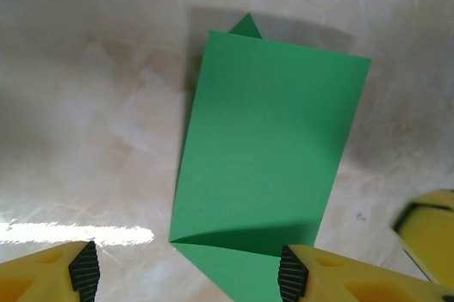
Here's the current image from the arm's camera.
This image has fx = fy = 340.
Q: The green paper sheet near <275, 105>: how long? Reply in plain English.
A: It measures roughly 0.127 meters.
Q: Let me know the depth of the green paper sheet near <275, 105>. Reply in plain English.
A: About 0.154 meters from the camera.
